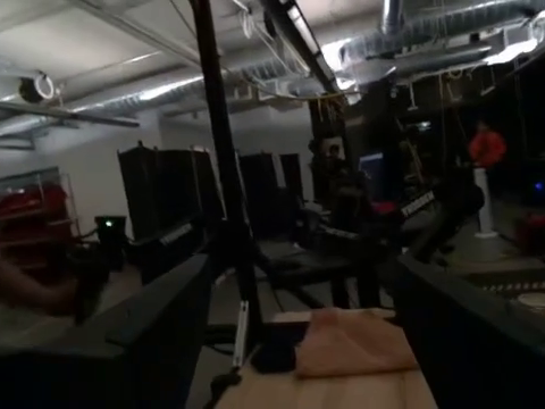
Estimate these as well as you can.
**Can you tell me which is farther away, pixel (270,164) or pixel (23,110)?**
pixel (270,164)

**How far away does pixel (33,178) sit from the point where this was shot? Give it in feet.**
16.2

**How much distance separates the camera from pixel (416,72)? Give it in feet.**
17.7

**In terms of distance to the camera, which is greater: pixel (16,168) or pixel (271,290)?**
pixel (16,168)

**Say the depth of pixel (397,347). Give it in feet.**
2.3

